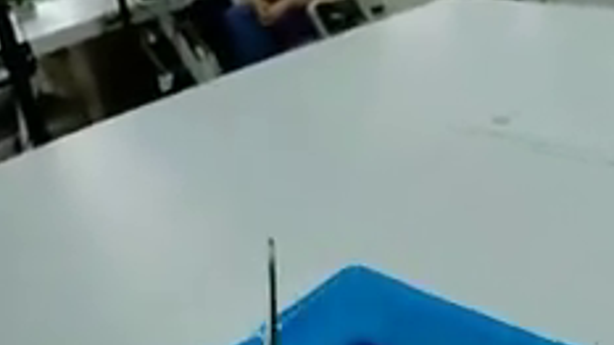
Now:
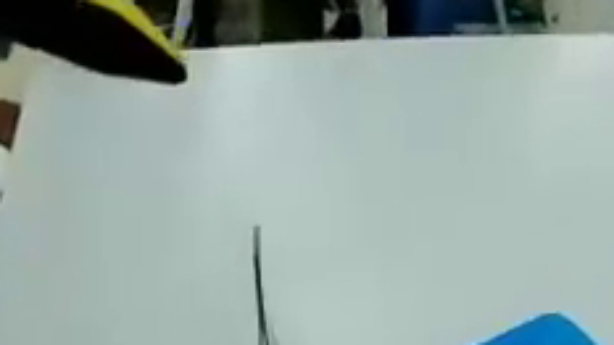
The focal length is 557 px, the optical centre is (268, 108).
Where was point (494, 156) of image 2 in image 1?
[306, 156]
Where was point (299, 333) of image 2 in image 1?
out of view
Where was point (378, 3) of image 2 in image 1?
[203, 53]
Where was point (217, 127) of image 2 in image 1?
[69, 210]
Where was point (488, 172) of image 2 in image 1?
[302, 171]
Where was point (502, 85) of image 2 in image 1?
[308, 91]
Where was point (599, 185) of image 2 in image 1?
[410, 146]
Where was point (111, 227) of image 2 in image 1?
out of view
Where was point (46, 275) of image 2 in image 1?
out of view
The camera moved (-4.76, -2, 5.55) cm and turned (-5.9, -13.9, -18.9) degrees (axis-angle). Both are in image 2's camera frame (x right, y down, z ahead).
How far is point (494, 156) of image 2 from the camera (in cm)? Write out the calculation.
Same point in image 1: (306, 156)
Lens distortion: too large to triangulate
Depth by eye: about 48.4 cm
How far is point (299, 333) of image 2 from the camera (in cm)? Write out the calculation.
Same point in image 1: out of view, so can't triangulate
Depth by eye: about 29.1 cm
